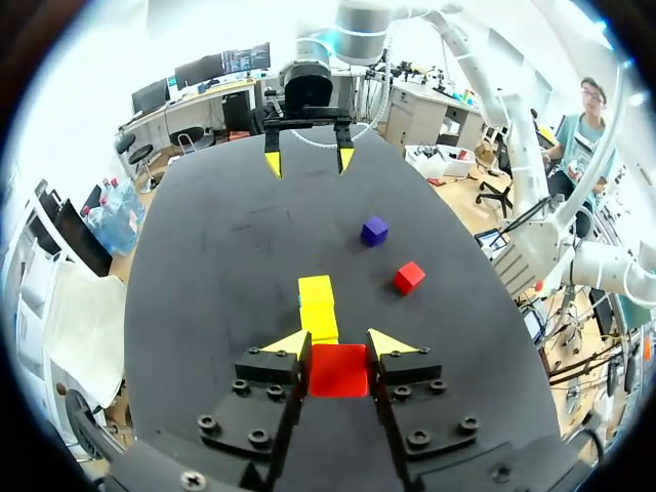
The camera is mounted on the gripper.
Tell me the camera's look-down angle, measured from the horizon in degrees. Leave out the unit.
52
